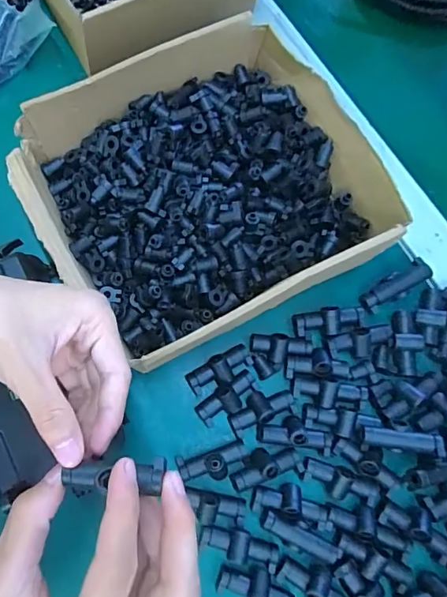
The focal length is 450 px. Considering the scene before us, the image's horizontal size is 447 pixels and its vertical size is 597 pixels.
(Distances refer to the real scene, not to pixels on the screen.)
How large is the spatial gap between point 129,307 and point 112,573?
18.9 centimetres

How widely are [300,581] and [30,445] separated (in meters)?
0.203

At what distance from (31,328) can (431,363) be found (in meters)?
0.296

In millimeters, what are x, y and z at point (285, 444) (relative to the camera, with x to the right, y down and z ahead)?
(38, 107, 338)

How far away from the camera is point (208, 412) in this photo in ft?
1.081

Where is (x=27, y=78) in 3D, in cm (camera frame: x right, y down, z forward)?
(-19.4, -21.1, 40.1)

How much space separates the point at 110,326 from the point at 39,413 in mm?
57

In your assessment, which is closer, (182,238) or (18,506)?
(18,506)

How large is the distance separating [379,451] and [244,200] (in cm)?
20.3

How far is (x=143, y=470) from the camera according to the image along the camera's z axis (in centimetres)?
20.9

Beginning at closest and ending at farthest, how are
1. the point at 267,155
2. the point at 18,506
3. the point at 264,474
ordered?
the point at 18,506
the point at 264,474
the point at 267,155

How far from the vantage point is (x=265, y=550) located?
12.39 inches

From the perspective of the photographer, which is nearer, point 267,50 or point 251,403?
point 251,403

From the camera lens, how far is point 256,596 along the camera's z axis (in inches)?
11.71

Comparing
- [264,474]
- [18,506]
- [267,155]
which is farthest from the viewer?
[267,155]

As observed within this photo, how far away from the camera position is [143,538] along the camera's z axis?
0.683 ft

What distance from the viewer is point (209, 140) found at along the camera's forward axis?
35.6 centimetres

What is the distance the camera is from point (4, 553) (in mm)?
182

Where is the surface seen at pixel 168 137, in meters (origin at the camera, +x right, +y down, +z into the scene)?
(-0.047, -0.119, 0.330)

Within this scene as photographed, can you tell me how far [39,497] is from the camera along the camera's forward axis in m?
0.196

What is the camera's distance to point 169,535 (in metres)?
0.191

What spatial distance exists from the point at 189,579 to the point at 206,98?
1.061ft
